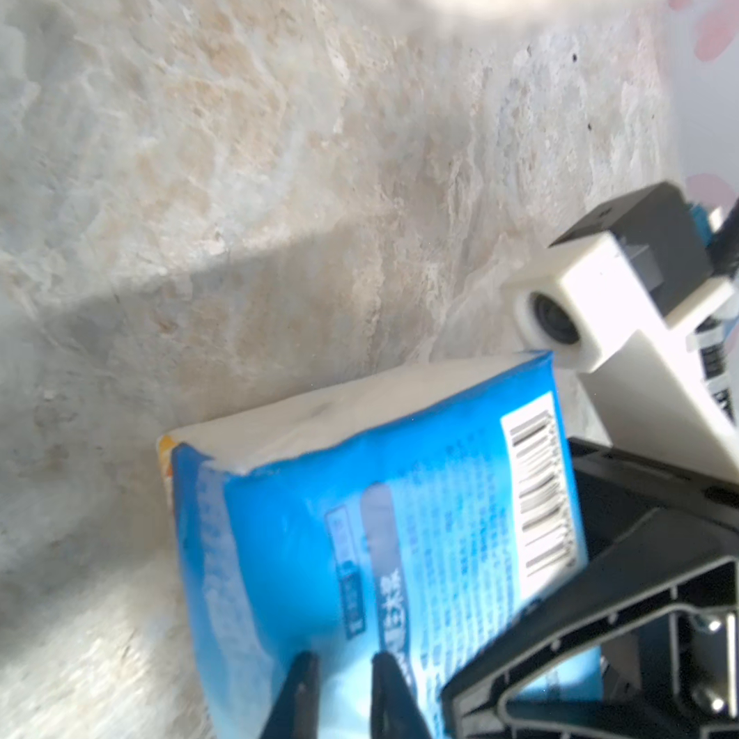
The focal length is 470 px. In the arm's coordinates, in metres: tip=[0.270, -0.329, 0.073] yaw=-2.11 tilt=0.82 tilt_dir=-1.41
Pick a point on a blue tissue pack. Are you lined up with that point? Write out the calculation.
Blue tissue pack: at (377, 507)
Where the gripper would land if lowered straight down: (347, 671)
Offset right in the picture ≈ 0.003 m
Offset up in the picture ≈ 0.032 m
Picture right, in the arm's axes = (cos(yaw), sin(yaw)) = (cos(-2.11), sin(-2.11)) = (-0.513, -0.858)
Picture up, in the arm's axes = (-sin(yaw), cos(yaw)) = (0.858, -0.513)
Move = offset right · picture right + offset up · picture up = 0.003 · (-0.513, -0.858) + 0.032 · (0.858, -0.513) = (0.026, -0.019) m
New position = tip + move = (0.270, -0.329) + (0.026, -0.019) = (0.296, -0.348) m
Length of the move = √(0.026² + (-0.019)²) = 0.032 m
Lined up (within 0.02 m)? 0.032 ≥ 0.02, so no
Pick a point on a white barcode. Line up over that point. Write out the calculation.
White barcode: at (544, 512)
Where the gripper would land if lowered straight down: (347, 671)
Offset right in the picture ≈ 0.050 m
Offset up in the picture ≈ 0.026 m
Picture right, in the arm's axes = (cos(yaw), sin(yaw)) = (cos(-2.11), sin(-2.11)) = (-0.513, -0.858)
Picture up, in the arm's axes = (-sin(yaw), cos(yaw)) = (0.858, -0.513)
Move = offset right · picture right + offset up · picture up = 0.050 · (-0.513, -0.858) + 0.026 · (0.858, -0.513) = (-0.003, -0.056) m
New position = tip + move = (0.270, -0.329) + (-0.003, -0.056) = (0.267, -0.385) m
Length of the move = √((-0.003)² + (-0.056)²) = 0.056 m
Lined up before the move (within 0.02 m)? 0.056 ≥ 0.02, so no
